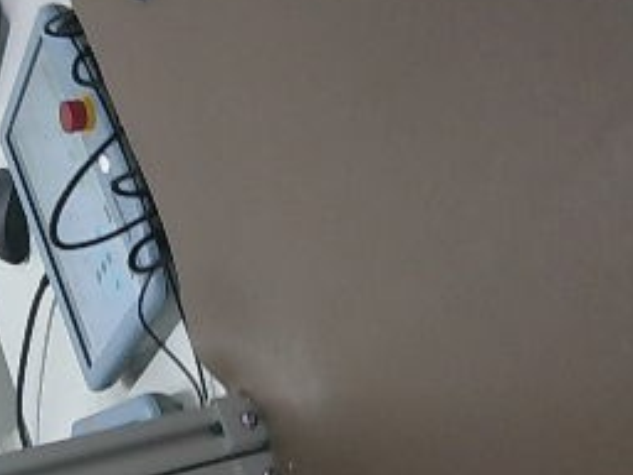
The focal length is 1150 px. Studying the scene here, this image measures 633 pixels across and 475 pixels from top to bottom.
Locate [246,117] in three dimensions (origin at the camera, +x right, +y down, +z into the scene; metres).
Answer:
(-0.035, -0.059, 0.566)

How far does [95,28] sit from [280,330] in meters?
0.23

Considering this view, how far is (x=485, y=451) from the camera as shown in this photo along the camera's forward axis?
1.565ft

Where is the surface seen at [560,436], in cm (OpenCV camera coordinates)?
(8.9, 7.3, 43.9)

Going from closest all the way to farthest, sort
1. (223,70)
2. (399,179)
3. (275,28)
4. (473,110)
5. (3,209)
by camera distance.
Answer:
(473,110)
(399,179)
(275,28)
(223,70)
(3,209)

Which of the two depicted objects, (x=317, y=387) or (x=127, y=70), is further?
(x=127, y=70)

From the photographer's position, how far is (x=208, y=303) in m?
0.67

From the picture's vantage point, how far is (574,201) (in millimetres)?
403

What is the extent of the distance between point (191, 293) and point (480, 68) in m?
0.31

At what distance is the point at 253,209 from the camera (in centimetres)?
58.6

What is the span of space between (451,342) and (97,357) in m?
0.49

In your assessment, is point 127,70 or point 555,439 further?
point 127,70

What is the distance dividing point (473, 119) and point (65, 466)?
0.27 metres

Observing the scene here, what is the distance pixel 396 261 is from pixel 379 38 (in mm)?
95

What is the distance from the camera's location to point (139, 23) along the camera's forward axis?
0.64 m

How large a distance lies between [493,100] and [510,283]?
6.9cm

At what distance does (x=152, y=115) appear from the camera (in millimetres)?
658

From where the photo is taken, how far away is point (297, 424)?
0.61 meters

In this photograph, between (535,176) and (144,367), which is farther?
(144,367)

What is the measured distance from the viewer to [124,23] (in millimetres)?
653

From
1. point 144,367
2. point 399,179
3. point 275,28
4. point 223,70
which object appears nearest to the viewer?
point 399,179

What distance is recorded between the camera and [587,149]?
39.2 centimetres

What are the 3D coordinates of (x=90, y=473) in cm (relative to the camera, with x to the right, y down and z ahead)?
(-11.2, 11.8, 56.4)
